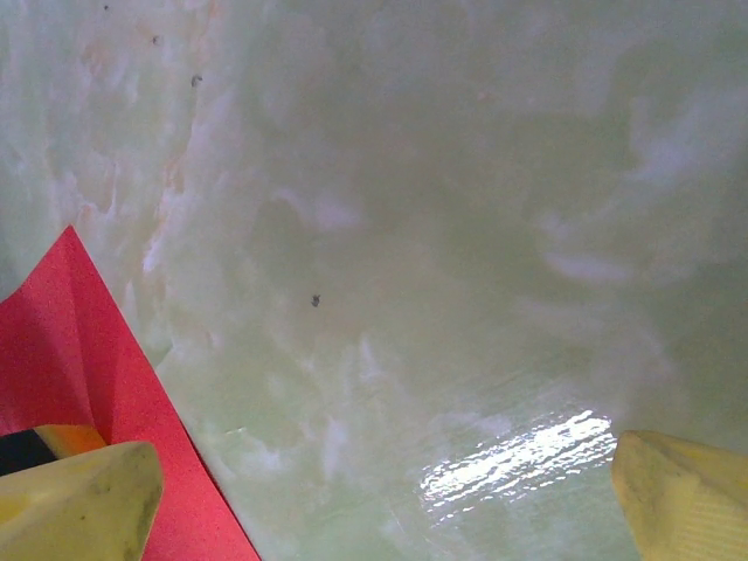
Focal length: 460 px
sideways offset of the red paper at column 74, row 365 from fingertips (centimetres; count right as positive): -13.3
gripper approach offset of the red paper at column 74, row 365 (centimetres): 9.2
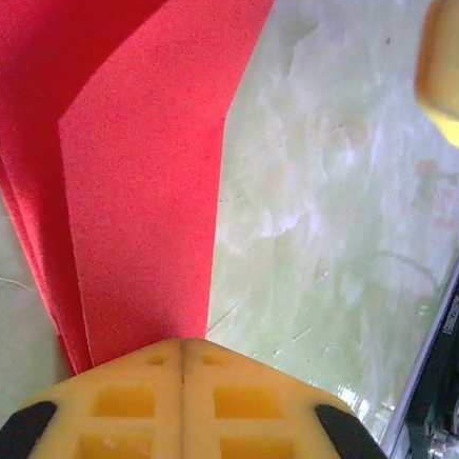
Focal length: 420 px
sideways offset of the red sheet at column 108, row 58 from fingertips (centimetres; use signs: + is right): -1.3
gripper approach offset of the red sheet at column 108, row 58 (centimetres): 0.6
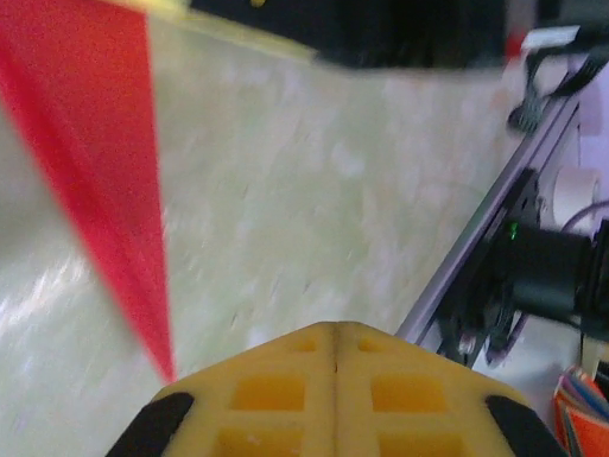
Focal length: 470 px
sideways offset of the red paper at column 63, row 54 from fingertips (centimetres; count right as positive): -6.8
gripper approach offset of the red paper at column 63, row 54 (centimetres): 4.4
